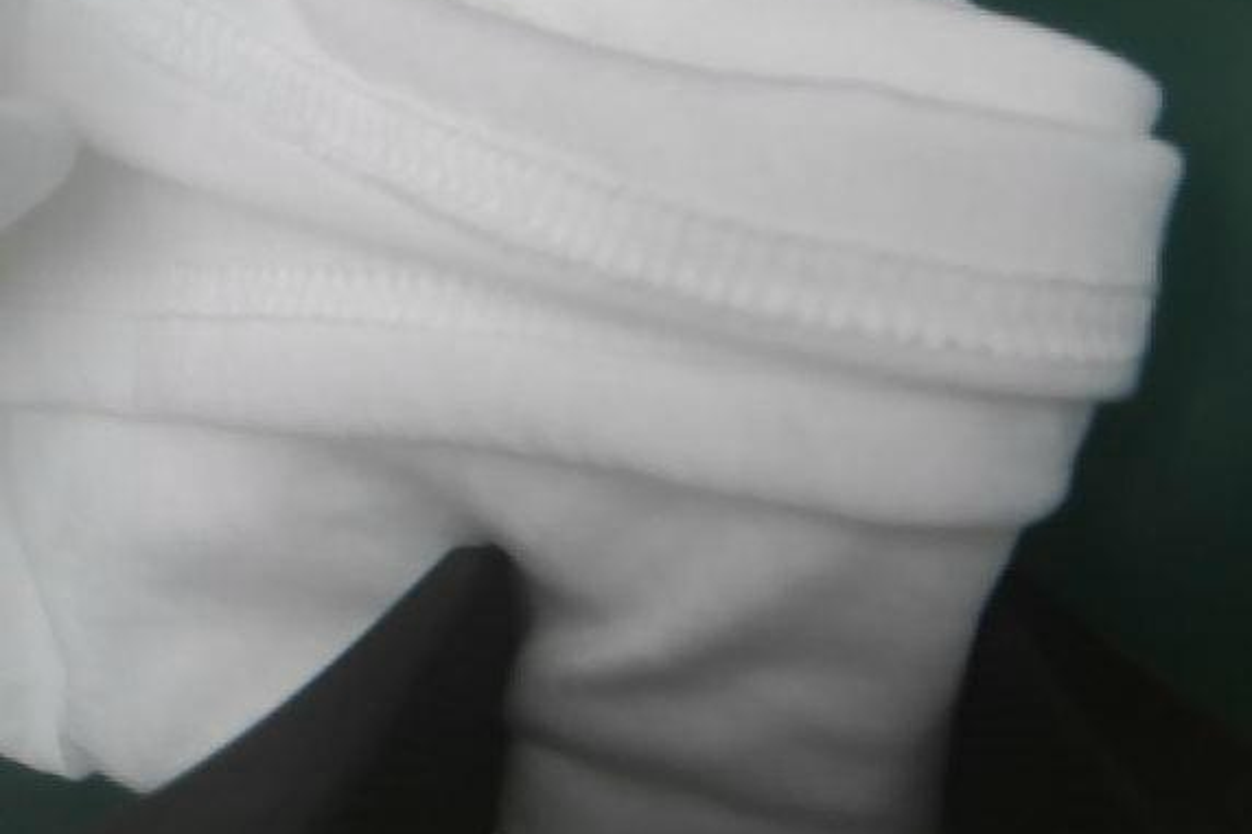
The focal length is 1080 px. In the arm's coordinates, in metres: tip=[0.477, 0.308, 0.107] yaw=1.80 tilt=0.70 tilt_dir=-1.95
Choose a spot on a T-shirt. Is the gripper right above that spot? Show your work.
T-shirt: at (655, 191)
Where the gripper would land: (709, 621)
Error right in the picture ≈ 0.014 m, ignoring height (the point only appears left of the landing spot because of the viewpoint)
Error up in the picture ≈ 0.044 m
Picture right, in the arm's axes = (cos(yaw), sin(yaw)) = (cos(1.80), sin(1.80)) = (-0.227, 0.974)
Picture up, in the arm's axes = (-sin(yaw), cos(yaw)) = (-0.974, -0.227)
Move = error right × picture right + error up × picture up = 0.014 × (-0.227, 0.974) + 0.044 × (-0.974, -0.227) = (-0.046, 0.004) m
Target = tip + move = (0.477, 0.308) + (-0.046, 0.004) = (0.431, 0.312) m
Length of the move = √((-0.046)² + 0.004²) = 0.046 m
Lined up (within 0.02 m)? 0.046 ≥ 0.02, so no
